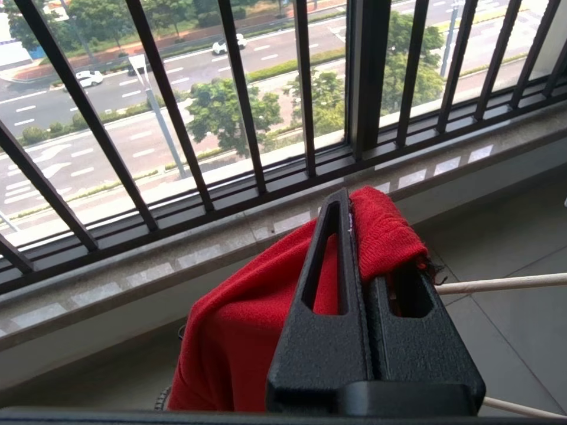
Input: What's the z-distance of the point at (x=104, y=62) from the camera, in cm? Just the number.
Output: 59
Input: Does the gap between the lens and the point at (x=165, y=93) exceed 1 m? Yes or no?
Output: No
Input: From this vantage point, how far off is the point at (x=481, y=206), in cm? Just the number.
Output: 108
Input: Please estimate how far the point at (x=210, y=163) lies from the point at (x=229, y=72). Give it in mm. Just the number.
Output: 199
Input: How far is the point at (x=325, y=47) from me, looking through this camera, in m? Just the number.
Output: 0.72
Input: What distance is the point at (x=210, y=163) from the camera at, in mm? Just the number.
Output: 800
